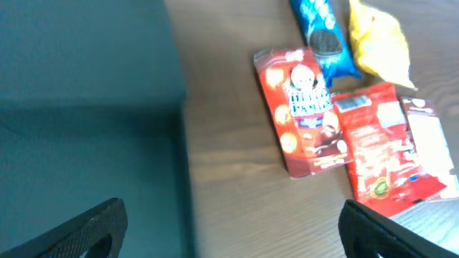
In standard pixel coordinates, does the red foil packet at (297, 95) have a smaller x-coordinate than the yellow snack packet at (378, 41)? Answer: yes
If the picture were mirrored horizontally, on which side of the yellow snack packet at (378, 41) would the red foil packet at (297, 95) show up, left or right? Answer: right
